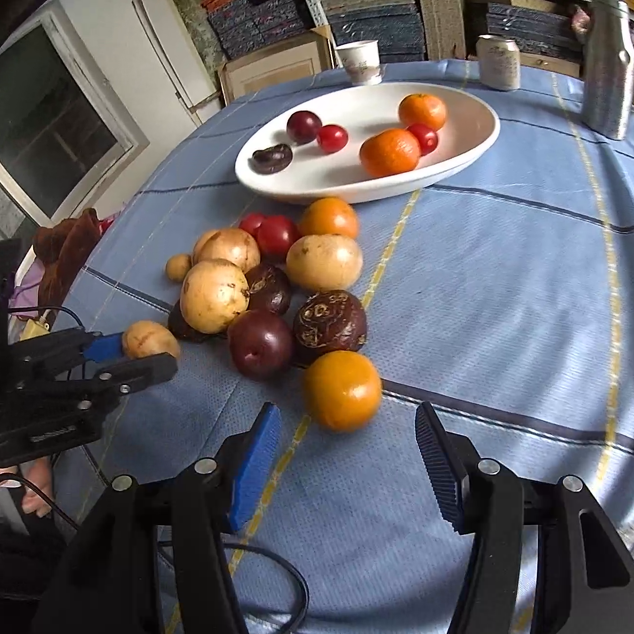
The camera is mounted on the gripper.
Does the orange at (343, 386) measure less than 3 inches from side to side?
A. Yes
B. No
A.
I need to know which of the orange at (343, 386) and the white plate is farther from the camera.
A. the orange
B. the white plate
B.
